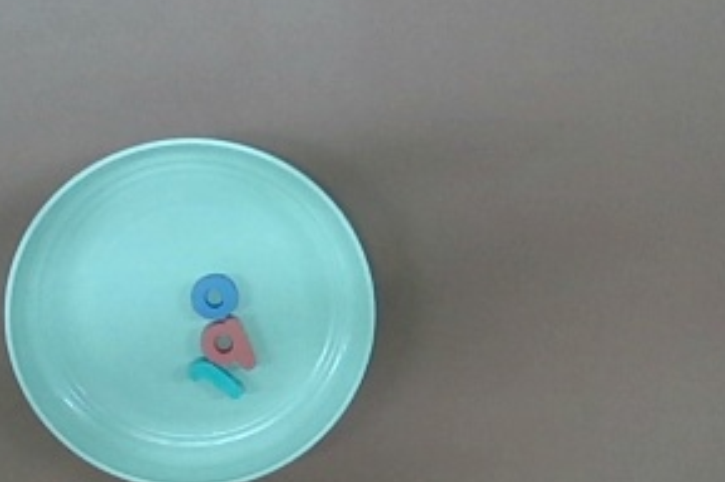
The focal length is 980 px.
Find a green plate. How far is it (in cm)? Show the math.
Location: (169, 214)
Endpoints: (6, 313), (375, 313)
Size in the image = 375 - 6 = 369 px
Real size ~ 19.8 cm
Distance from the camera = focal length * real size / size in the image = 980 * 19.8 / 369 = 52.6 cm
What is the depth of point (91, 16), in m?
0.507
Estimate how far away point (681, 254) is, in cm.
57.0
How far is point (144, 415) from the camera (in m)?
0.554
